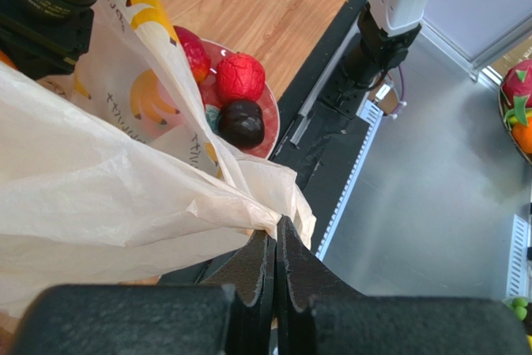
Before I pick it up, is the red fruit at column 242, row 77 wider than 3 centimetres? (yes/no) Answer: yes
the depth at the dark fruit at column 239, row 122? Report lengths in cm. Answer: About 41.7 centimetres from the camera.
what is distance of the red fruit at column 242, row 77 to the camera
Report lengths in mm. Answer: 428 millimetres from the camera.
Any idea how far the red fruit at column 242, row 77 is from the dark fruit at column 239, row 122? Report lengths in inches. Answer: About 2.4 inches, straight-line.
